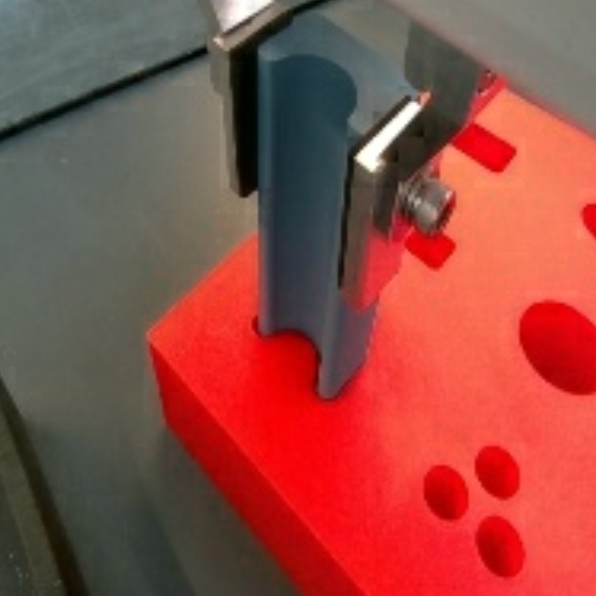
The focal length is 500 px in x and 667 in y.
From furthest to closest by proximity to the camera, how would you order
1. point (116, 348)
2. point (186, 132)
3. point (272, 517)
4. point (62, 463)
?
1. point (186, 132)
2. point (116, 348)
3. point (62, 463)
4. point (272, 517)

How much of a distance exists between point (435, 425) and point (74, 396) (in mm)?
161

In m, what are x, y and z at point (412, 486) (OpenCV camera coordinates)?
(0.038, 0.046, 0.163)

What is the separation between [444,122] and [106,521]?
0.570 ft

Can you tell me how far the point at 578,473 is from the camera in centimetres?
16.9

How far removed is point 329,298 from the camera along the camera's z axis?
152mm

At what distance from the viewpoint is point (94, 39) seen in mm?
346

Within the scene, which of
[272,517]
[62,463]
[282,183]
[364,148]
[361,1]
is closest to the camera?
[364,148]

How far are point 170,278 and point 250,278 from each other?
0.081 m

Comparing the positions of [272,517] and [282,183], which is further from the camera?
[272,517]

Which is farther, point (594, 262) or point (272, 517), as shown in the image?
point (594, 262)

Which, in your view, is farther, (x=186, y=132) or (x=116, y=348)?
(x=186, y=132)

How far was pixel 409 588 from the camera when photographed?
14.6 centimetres

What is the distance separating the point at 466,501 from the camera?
162mm

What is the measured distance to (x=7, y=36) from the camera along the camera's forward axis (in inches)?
12.63

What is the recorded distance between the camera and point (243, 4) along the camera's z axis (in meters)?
0.130

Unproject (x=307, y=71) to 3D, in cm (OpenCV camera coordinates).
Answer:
(0.2, -4.4, 13.0)

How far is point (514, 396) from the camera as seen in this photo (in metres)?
0.183

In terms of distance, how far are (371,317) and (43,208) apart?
0.716ft

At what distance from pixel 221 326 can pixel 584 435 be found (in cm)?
13.5

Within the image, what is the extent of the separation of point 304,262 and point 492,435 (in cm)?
8.0

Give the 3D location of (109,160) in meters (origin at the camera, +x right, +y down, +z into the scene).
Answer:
(-0.121, -0.066, 0.317)

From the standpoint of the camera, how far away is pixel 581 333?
0.208m
